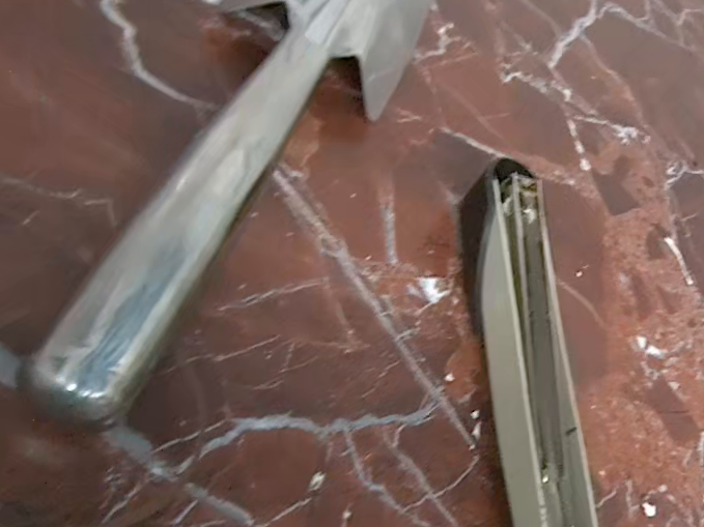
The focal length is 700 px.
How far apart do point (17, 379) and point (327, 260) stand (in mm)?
95

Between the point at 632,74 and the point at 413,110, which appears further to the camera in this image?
the point at 632,74

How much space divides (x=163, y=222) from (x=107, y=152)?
1.83 inches

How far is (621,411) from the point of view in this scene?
0.914 feet

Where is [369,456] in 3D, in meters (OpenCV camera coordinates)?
(0.008, 0.058, 0.232)

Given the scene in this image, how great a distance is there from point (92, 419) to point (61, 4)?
0.130 metres

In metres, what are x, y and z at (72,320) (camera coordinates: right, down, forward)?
(-0.060, 0.013, 0.194)

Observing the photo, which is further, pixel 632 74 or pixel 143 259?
pixel 632 74

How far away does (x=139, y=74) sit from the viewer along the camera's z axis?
259mm

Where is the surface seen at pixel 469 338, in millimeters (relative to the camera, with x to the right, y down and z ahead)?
(45, 27, 265)

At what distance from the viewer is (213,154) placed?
0.222 metres

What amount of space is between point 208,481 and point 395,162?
130 mm

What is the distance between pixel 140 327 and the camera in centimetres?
19.6

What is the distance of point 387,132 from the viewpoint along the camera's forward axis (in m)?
0.291

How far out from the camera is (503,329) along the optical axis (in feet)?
0.817

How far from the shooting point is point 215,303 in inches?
9.28

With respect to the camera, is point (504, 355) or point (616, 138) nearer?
point (504, 355)

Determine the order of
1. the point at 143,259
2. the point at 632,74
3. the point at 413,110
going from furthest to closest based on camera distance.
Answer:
the point at 632,74, the point at 413,110, the point at 143,259

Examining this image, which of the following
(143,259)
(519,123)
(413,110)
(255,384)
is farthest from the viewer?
(519,123)

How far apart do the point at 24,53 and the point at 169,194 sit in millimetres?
68

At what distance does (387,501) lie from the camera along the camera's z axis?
8.97 inches

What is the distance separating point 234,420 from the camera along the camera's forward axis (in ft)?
0.729

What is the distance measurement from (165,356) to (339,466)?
57 millimetres
